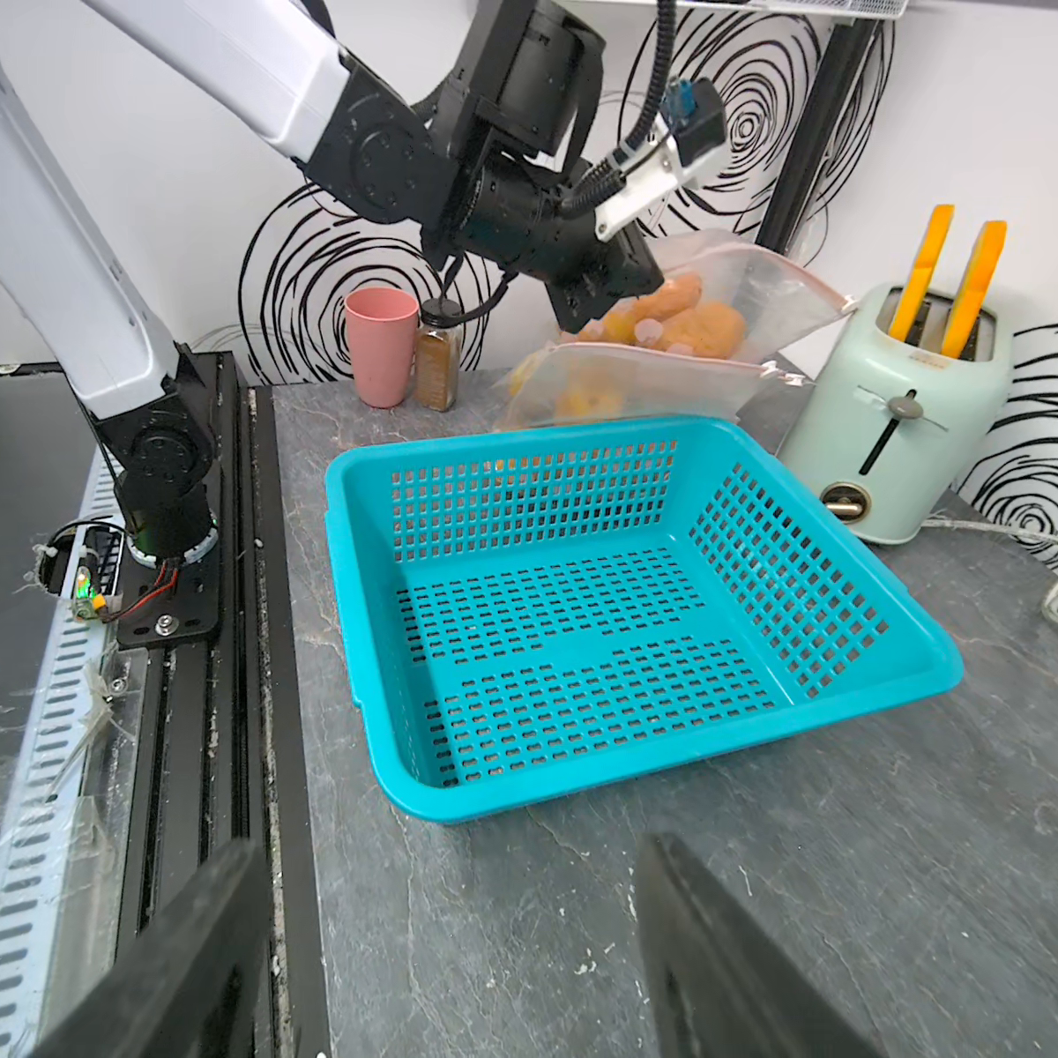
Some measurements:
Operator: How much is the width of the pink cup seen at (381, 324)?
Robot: 7.1 centimetres.
